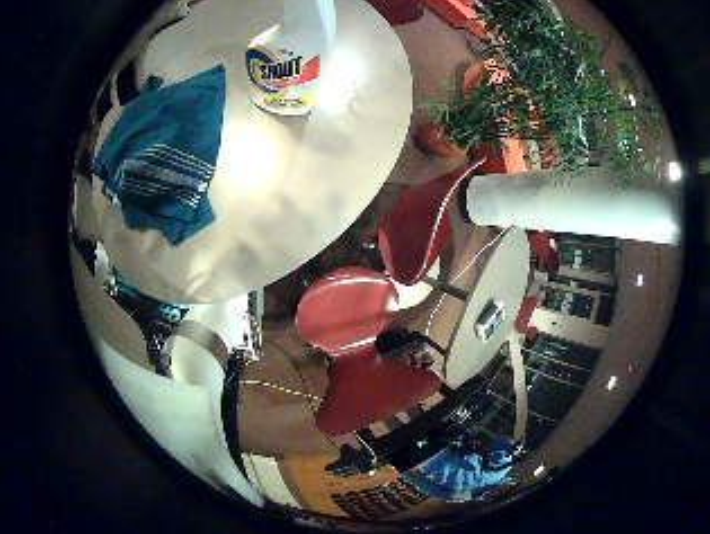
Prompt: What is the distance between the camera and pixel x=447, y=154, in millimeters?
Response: 967 mm

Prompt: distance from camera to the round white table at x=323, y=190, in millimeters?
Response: 260 mm

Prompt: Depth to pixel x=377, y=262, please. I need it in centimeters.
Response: 129.8 cm

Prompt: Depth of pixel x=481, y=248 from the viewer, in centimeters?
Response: 206.9 cm

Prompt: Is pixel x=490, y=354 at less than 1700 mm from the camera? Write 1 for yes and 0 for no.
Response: 1

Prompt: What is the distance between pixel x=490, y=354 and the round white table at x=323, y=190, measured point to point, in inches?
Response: 55.6 in

